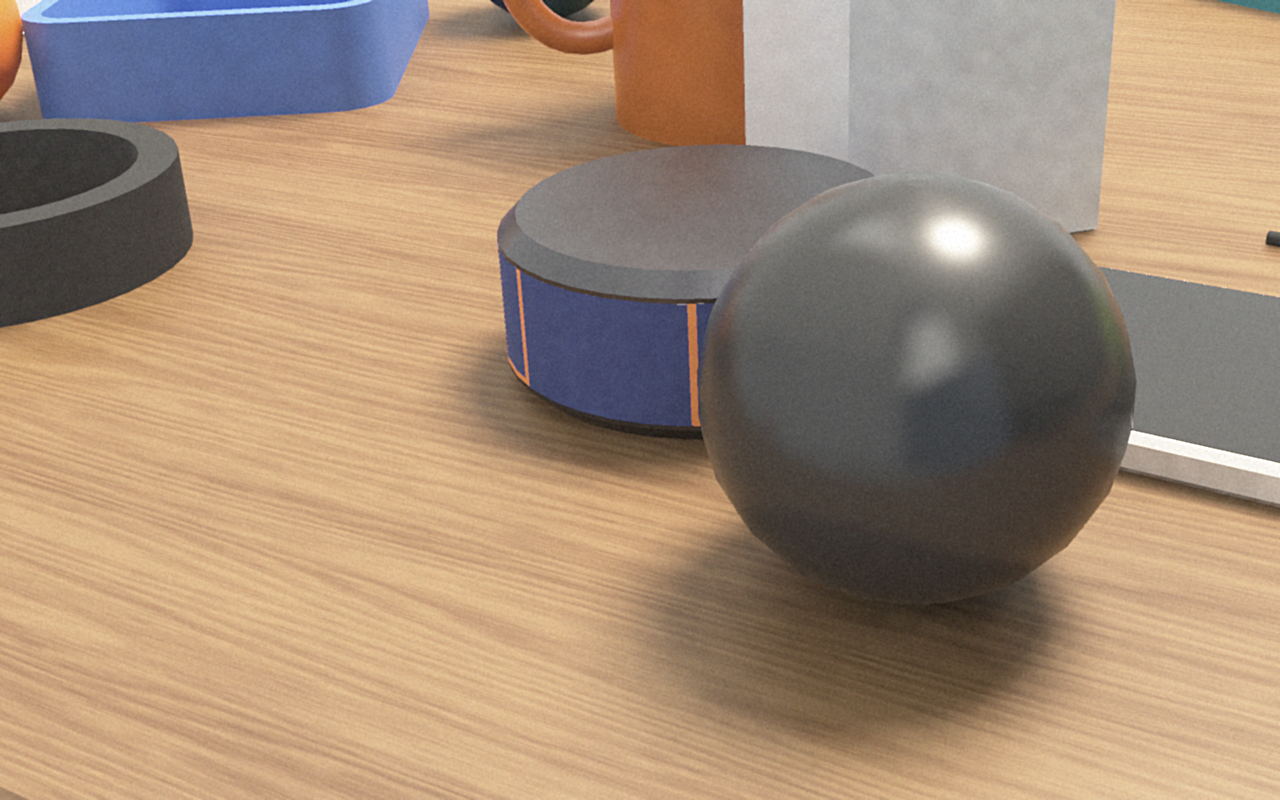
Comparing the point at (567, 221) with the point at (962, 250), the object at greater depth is the point at (567, 221).
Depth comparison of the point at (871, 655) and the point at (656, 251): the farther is the point at (656, 251).
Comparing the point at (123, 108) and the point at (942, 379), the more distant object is the point at (123, 108).
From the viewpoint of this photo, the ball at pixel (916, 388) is 21.8 cm away.
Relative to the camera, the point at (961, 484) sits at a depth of 22.0 cm.
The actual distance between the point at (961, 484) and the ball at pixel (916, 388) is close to 1.5 cm.
